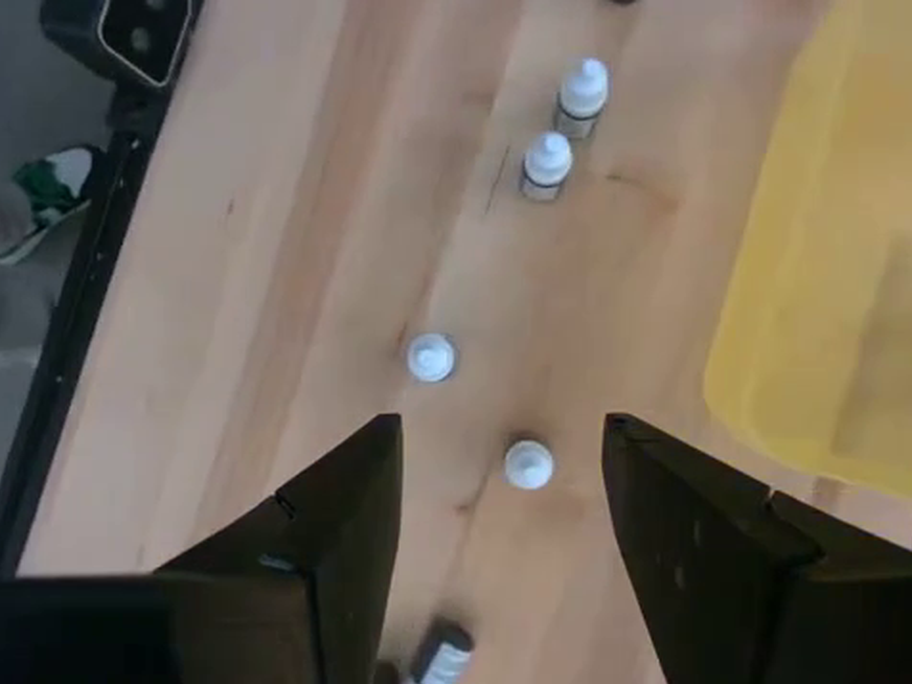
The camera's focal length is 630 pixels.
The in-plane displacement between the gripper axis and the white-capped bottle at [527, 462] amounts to 2 centimetres right and 6 centimetres down.
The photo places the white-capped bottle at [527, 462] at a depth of 23 centimetres.
